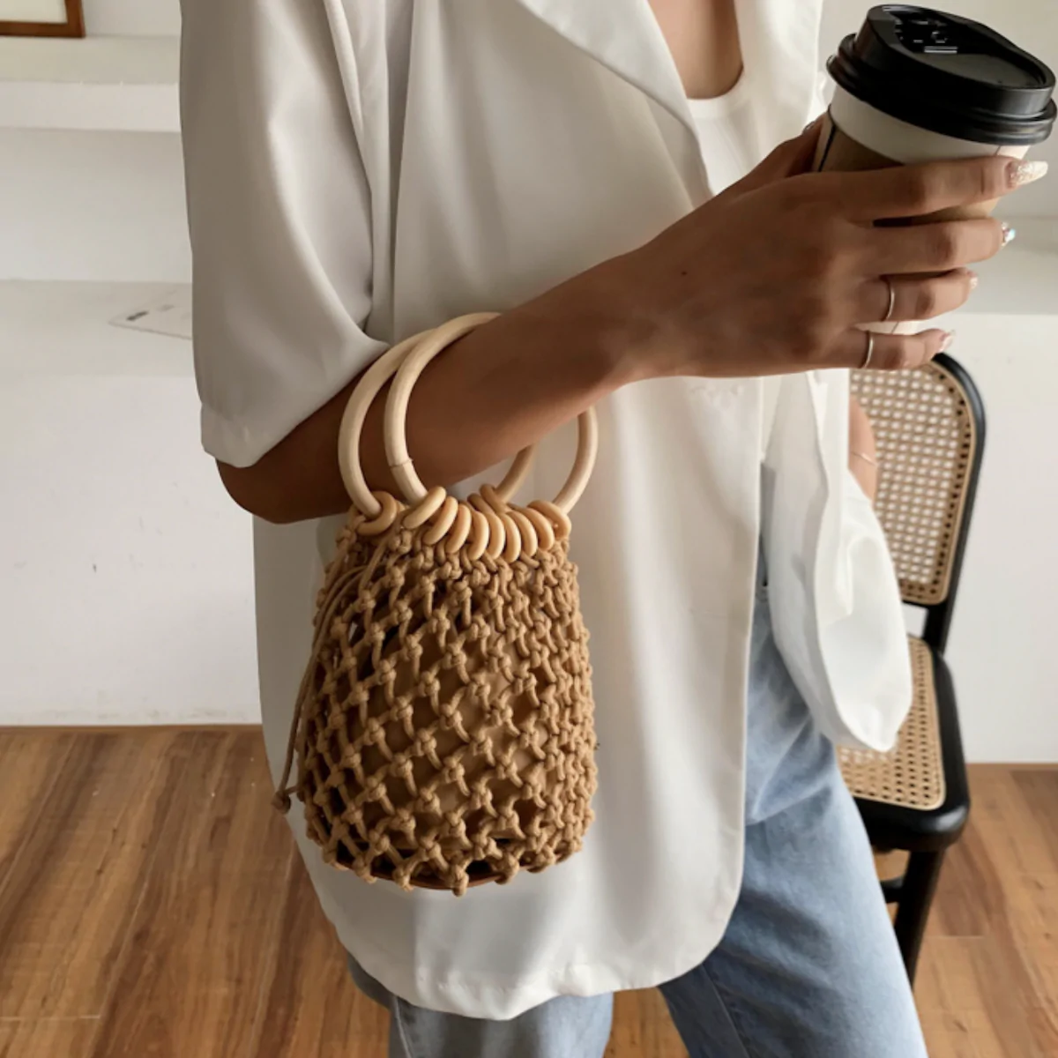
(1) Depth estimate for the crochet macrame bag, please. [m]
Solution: Approximately 0.88 m
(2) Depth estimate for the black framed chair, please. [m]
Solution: Approximately 1.76 m
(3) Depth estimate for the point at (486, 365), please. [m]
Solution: Approximately 0.89 m
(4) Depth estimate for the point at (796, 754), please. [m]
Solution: Approximately 1.24 m
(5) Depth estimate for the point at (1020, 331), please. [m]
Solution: Approximately 1.91 m
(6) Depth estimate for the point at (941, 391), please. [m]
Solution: Approximately 1.69 m
